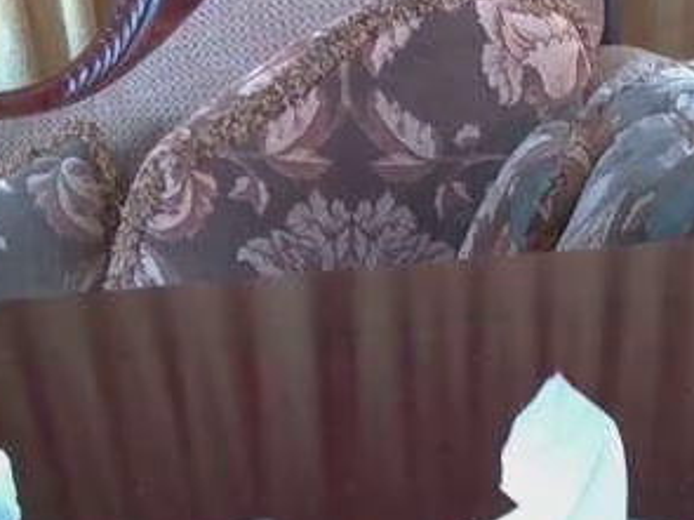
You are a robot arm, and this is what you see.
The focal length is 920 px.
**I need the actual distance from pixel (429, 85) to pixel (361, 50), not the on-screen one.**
Approximately 0.4 feet

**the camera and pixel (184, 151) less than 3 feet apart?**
No

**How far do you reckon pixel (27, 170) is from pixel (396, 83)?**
Approximately 1.9 feet

